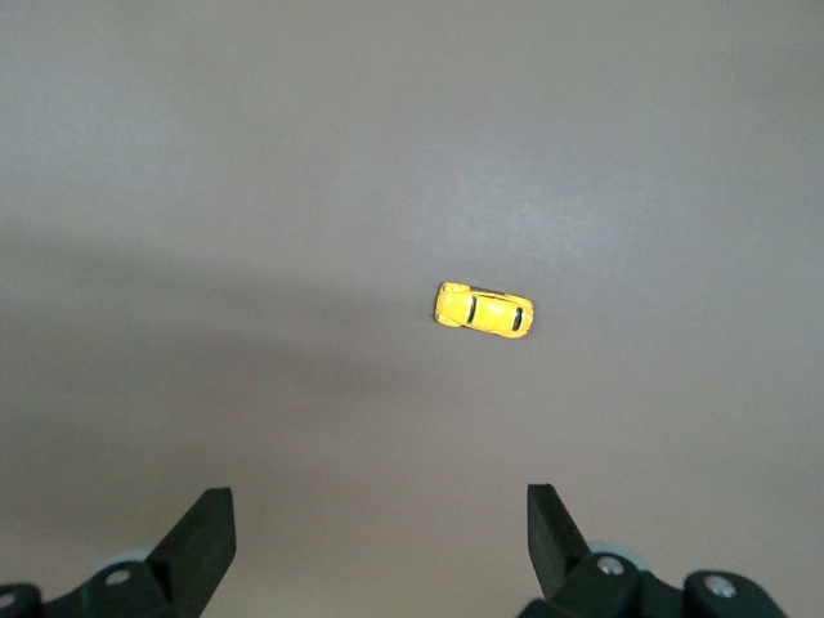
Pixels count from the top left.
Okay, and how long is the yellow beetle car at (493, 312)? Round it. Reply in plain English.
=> The maximum extent of the yellow beetle car at (493, 312) is roughly 10 cm.
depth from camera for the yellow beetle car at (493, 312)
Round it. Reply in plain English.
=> The distance from the camera to the yellow beetle car at (493, 312) is 52 cm.
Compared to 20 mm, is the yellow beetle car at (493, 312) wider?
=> Yes.
